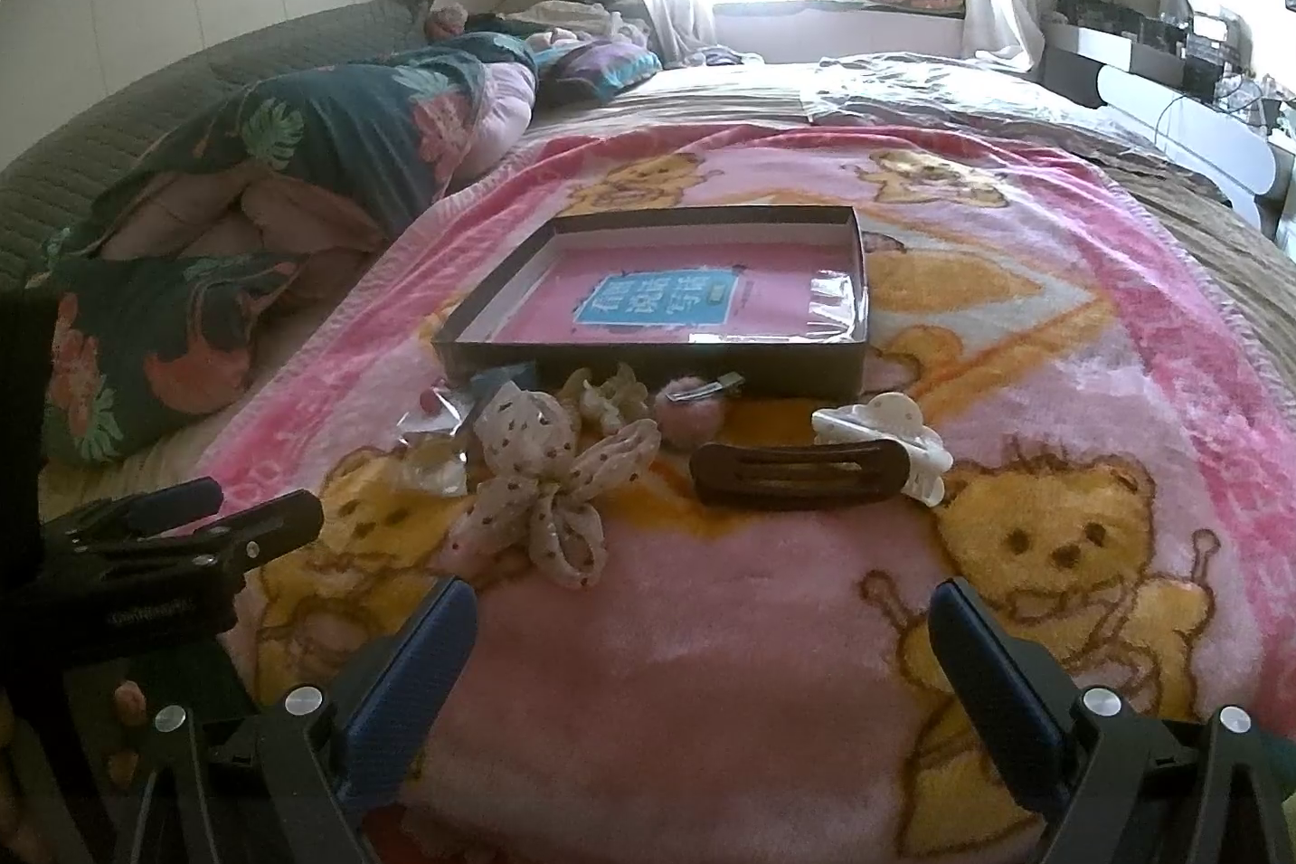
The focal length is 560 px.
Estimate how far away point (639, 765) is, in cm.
19.8
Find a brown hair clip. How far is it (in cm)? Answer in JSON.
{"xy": [799, 475], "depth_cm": 26.9}
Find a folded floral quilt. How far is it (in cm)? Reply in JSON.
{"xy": [285, 195], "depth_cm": 52.6}
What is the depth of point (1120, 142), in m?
0.735
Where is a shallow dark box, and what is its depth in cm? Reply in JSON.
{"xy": [655, 365], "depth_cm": 33.5}
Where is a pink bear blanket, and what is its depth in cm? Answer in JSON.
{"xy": [728, 631], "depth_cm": 22.8}
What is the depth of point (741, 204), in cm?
58.3
